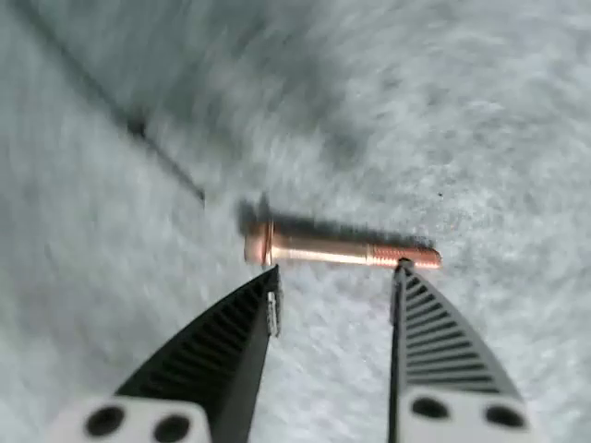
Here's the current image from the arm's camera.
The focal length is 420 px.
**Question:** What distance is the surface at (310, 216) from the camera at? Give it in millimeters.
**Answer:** roughly 158 millimeters

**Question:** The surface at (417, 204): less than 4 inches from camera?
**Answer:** no

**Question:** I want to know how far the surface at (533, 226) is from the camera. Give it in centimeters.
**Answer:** roughly 15.9 centimeters

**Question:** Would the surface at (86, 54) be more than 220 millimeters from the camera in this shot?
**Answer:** no

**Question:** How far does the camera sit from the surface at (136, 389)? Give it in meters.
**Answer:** roughly 0.082 meters

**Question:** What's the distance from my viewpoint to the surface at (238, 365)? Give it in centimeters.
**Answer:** roughly 9.3 centimeters

